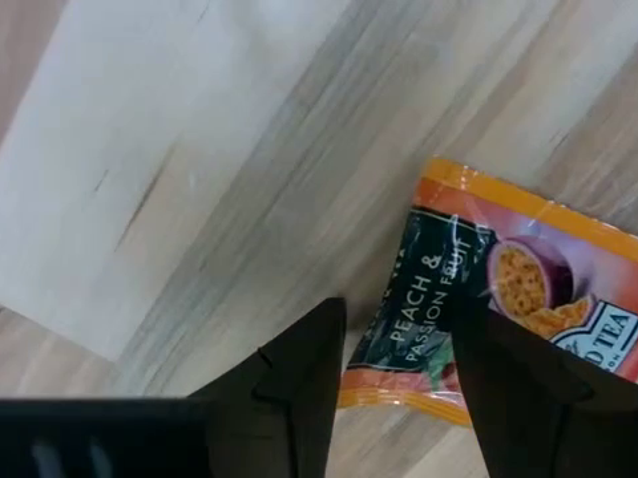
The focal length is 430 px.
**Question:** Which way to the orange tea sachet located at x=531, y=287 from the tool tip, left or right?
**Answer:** Right.

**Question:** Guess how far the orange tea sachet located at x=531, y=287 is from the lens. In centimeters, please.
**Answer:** 9.7cm.

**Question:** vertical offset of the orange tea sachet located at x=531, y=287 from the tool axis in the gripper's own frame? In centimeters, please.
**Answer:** Up: 1.3cm.

